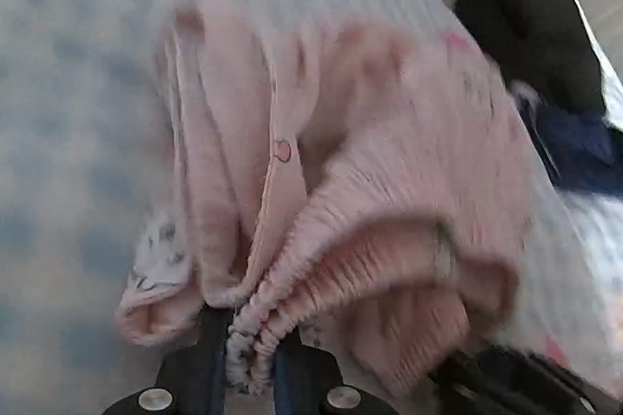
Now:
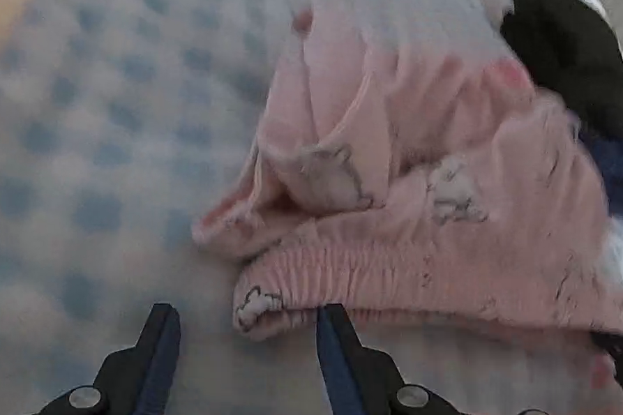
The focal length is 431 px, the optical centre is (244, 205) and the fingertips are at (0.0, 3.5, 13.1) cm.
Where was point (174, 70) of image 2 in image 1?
[42, 63]
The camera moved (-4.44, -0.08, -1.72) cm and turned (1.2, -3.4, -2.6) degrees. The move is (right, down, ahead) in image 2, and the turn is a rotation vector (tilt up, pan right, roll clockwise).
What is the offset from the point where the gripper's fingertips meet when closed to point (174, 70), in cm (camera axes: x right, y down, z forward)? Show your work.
Same point in image 1: (42, 63)
Lens distortion: too large to triangulate
Depth by eye ≈ 19.3 cm
Right of the camera ≈ -3.3 cm
Down from the camera ≈ -6.3 cm
Offset = (right, down, depth) − fingertips = (-3.3, -6.3, 19.3) − (0.0, 3.5, 13.1) = (-3.3, -9.8, 6.2) cm
Between the fingers? no
